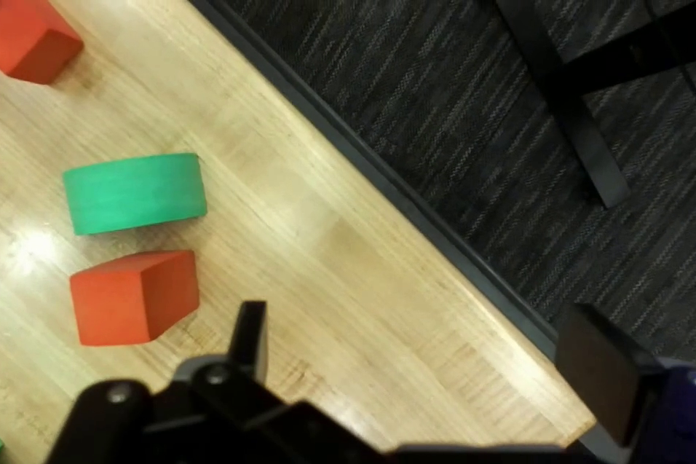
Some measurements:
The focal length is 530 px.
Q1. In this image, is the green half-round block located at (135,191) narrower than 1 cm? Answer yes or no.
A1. no

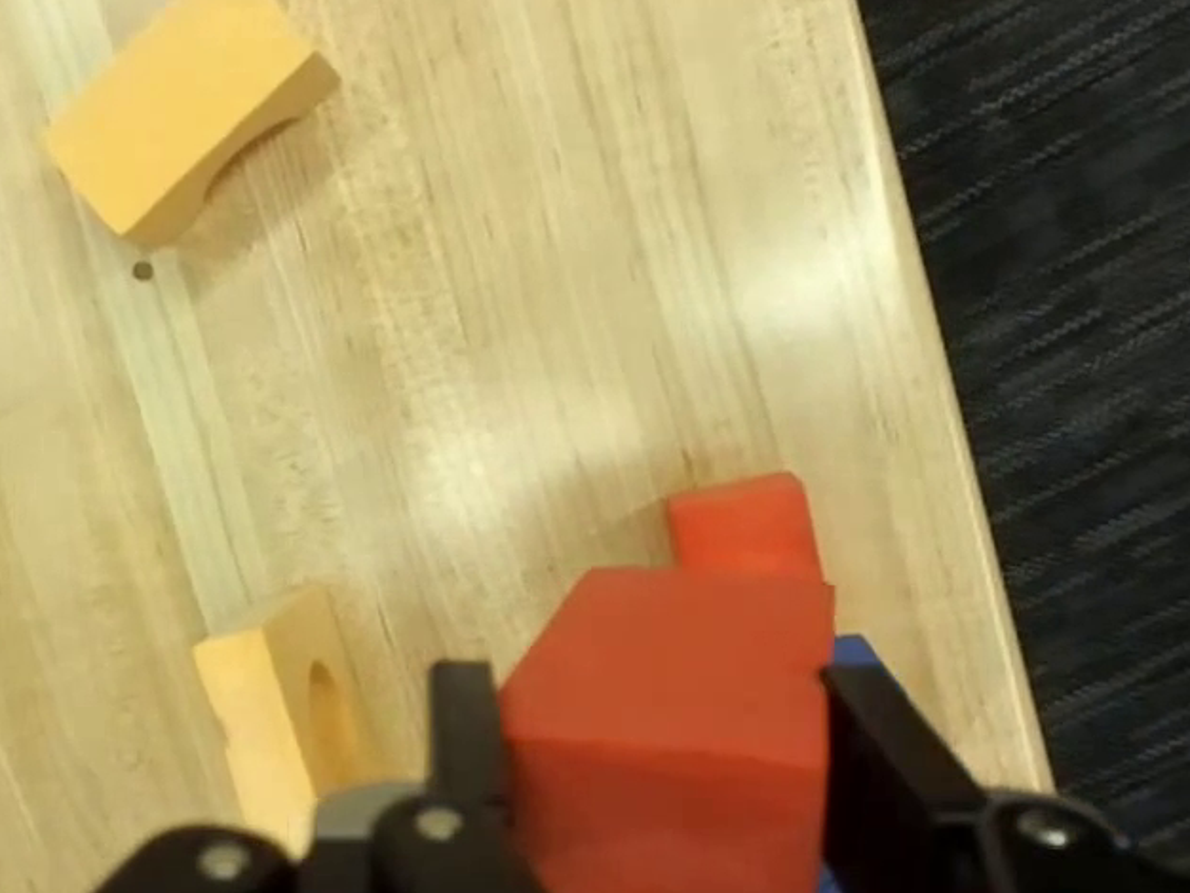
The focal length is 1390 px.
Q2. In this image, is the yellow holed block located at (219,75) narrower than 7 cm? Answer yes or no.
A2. yes

